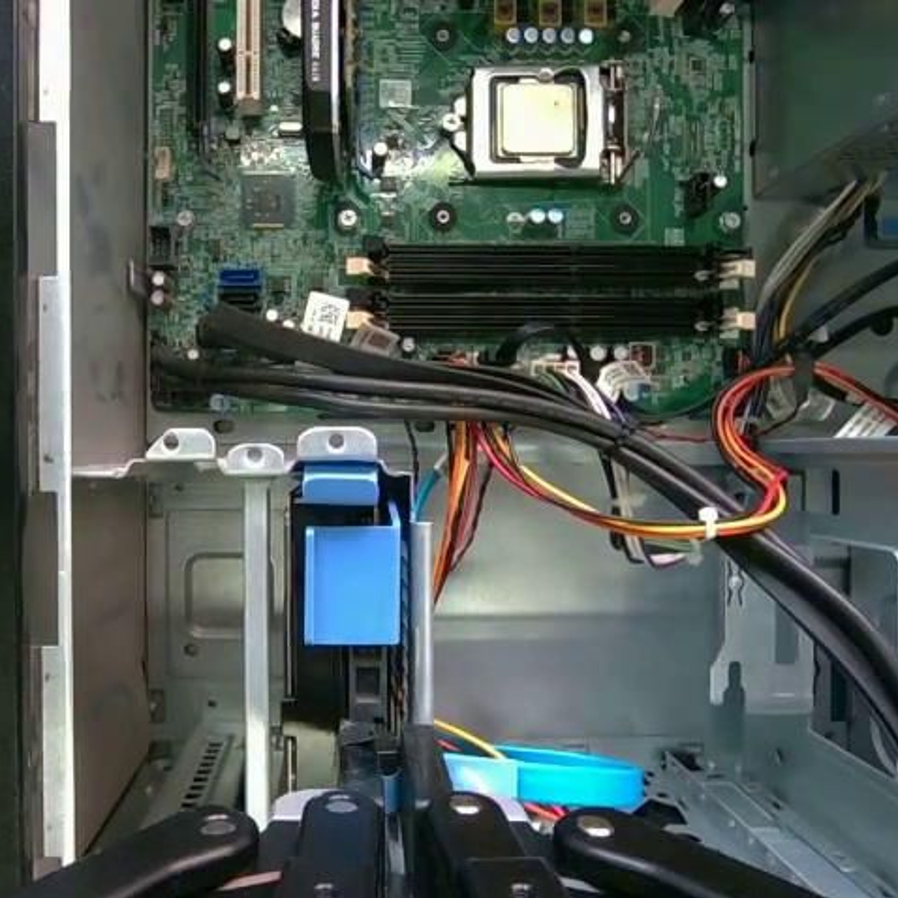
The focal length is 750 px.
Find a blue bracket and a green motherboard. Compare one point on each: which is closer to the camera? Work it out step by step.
Blue bracket: pixel (534, 774), depth ≈ 15.9 cm
Green motherboard: pixel (237, 198), depth ≈ 30.1 cm
Depths: 15.9 < 30.1
Closer: blue bracket
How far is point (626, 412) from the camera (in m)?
0.30
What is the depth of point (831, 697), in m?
0.31
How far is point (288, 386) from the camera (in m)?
0.24
